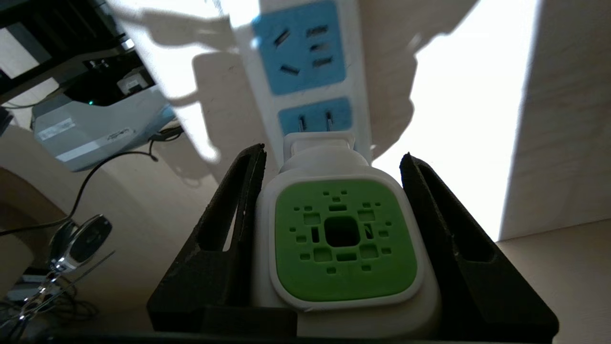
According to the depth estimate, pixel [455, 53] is 0.180 m from the camera.
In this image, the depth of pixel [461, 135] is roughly 0.216 m.
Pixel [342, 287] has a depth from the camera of 0.071 m.
